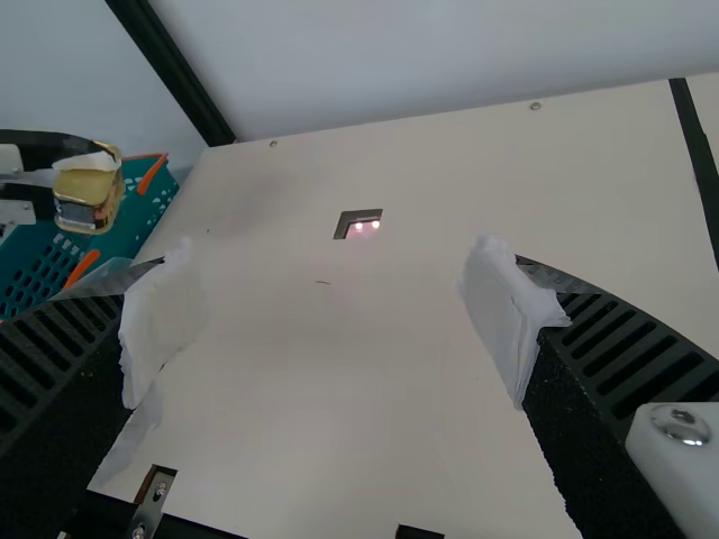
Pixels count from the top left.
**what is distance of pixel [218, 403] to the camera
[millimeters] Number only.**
502

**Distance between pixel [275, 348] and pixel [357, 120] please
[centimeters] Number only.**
46.3

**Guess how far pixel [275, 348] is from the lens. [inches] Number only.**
20.5

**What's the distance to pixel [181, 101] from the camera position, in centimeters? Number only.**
80.7

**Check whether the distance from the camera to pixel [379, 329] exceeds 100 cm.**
no

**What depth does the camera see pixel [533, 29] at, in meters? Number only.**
0.603

